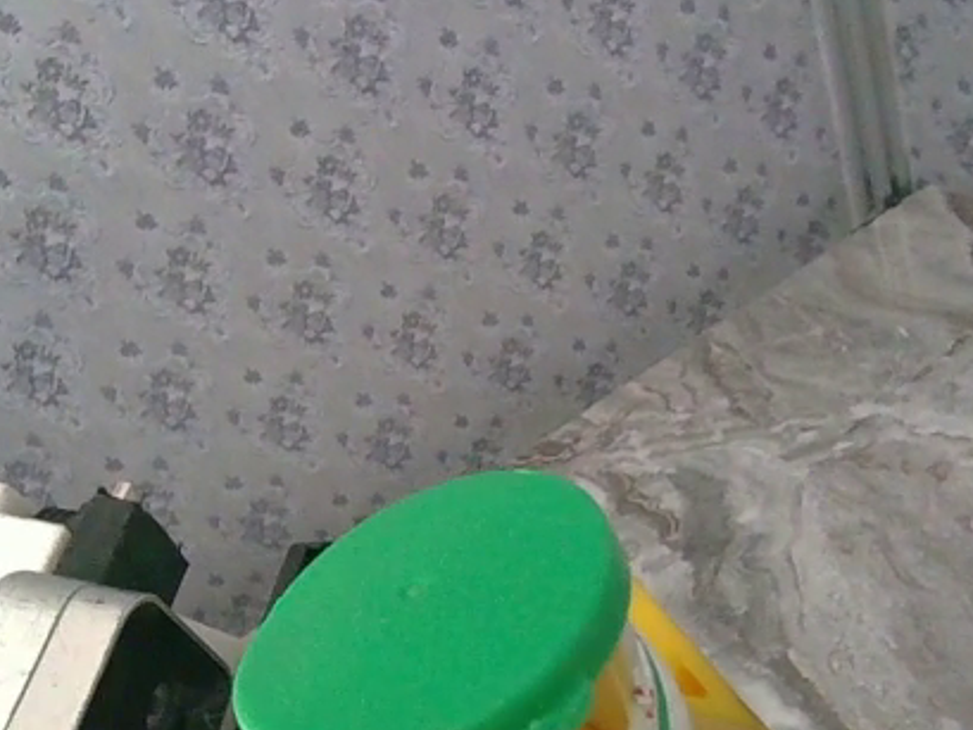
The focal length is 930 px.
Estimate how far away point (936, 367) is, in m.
0.594
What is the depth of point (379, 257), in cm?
66.5
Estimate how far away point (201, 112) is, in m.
0.576
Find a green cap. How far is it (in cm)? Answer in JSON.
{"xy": [431, 659], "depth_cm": 8.2}
